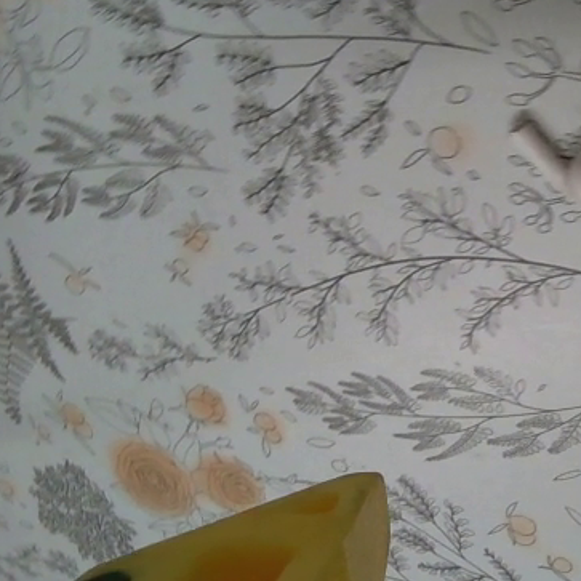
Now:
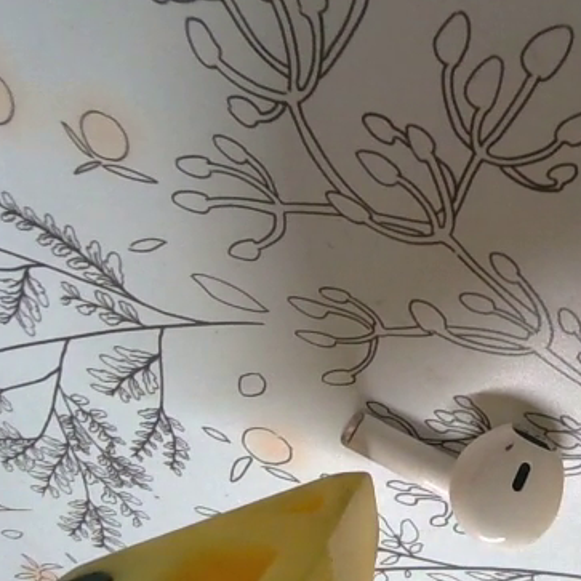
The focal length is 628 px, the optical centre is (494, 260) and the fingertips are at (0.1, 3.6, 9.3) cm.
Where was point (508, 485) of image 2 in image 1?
out of view
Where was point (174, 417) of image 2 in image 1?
[390, 110]
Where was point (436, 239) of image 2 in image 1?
out of view
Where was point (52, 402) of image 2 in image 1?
[307, 83]
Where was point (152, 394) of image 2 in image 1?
[386, 89]
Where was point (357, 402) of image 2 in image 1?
[521, 119]
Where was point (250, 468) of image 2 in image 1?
[422, 158]
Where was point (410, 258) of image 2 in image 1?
out of view
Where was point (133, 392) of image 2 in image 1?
[372, 86]
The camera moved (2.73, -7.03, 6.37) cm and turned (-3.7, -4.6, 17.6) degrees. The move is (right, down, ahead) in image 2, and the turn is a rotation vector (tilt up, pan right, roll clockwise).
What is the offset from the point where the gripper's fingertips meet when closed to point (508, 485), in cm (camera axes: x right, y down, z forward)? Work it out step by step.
Match in image 1: out of view, so can't triangulate
Depth: about 8.3 cm
Right of the camera = (x - centre x) * depth / focal length = (508 - 494) * 8.3 / 628 = 0.2 cm
Down from the camera = (y - centre y) * depth / focal length = (485 - 260) * 8.3 / 628 = 3.0 cm
Offset = (right, down, depth) - fingertips = (0.2, 3.0, 8.3) - (0.1, 3.6, 9.3) = (0.1, -0.6, -1.0) cm
Would closing now pinch that exact spot? yes
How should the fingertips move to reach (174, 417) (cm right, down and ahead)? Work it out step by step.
Match in image 1: (390, 110)
Lens distortion: small
Corrected for the turn = (390, 110) rotated by (3.7, 4.6, -17.6) degrees = (393, 100)
Disparity in y = 100 - 417 = -317 px
Pixels from centre = 100 - 260 = -160 px
Depth = (focal length * move down - pixels from centre * move ahead) / disparity = (628 * (-7.03) - (-160) * 6.37) / (-317) = (-4414.84 - (-1019.2)) / (-317) = -3395.64 / (-317) = 10.7 cm
Right of the camera = (x - centre x) * depth / focal length = (174 - 494) * 10.7 / 628 = -5.5 cm
Down from the camera = (y - centre y) * depth / focal length = (417 - 260) * 10.7 / 628 = 2.7 cm
Offset = (right, down, depth) - fingertips = (-5.5, 2.7, 10.7) - (0.1, 3.6, 9.3) = (-5.6, -0.9, 1.4) cm
Would closing now pinch that exact spot? no
